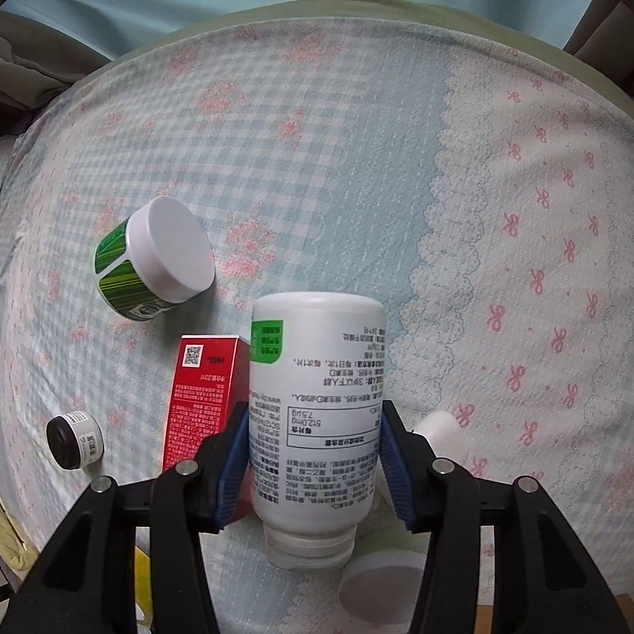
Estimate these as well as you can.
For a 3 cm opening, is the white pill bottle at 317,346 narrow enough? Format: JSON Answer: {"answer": false}
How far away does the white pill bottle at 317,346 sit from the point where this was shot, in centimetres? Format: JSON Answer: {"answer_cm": 8.7}
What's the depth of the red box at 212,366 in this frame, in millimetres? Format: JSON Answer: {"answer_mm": 153}
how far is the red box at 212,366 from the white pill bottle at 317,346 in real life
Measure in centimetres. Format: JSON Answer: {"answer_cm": 8.7}
